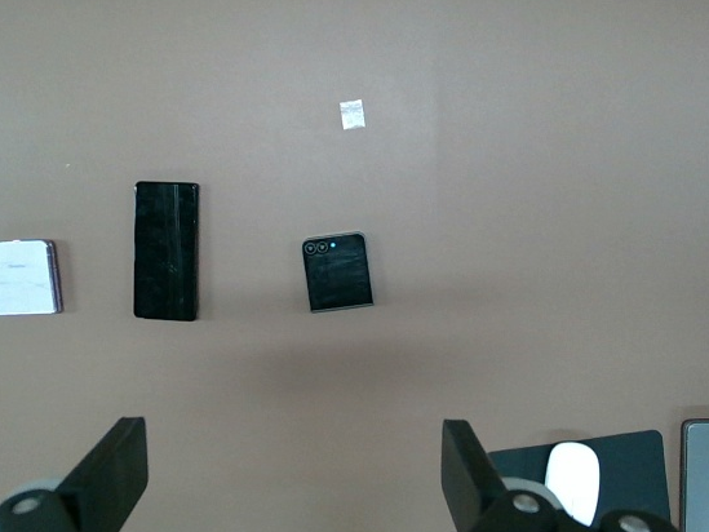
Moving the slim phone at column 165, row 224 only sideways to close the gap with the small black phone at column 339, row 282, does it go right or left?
right

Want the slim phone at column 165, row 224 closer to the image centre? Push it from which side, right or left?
left

